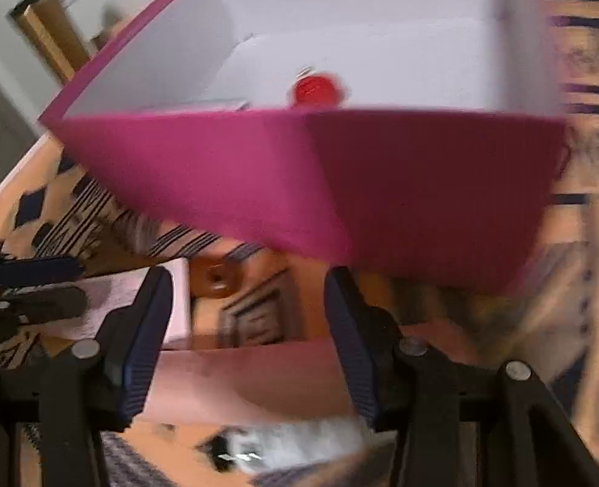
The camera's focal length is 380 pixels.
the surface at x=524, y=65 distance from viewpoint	6.9 in
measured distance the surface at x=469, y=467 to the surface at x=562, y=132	4.8 in
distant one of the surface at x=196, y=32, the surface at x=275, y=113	the surface at x=196, y=32
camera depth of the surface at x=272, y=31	13.6 in
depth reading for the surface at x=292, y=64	12.1 in
